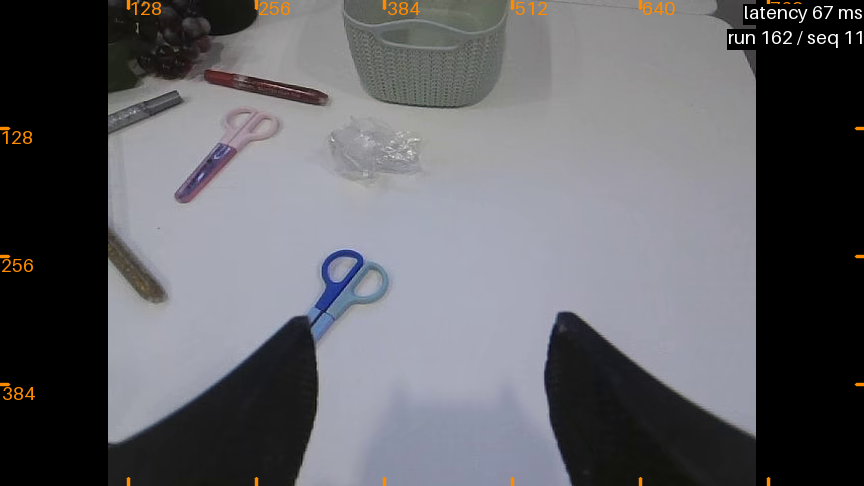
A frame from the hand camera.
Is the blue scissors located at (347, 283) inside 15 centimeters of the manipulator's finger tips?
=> no
